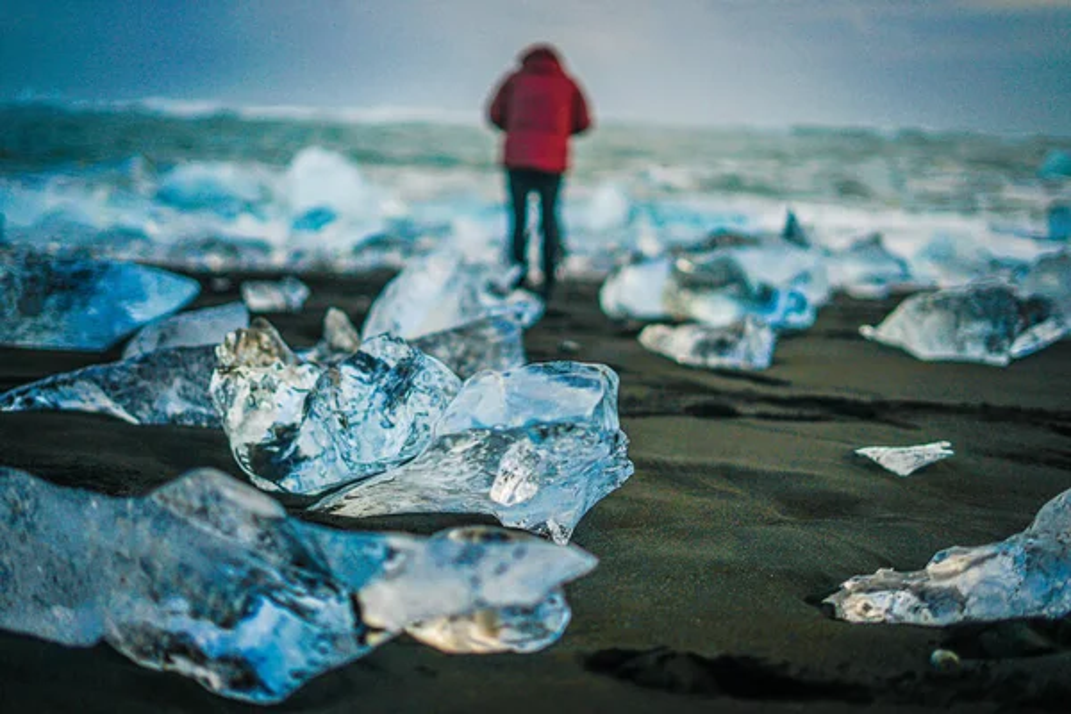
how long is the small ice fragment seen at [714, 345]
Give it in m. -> 0.57
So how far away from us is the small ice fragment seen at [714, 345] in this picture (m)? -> 4.76
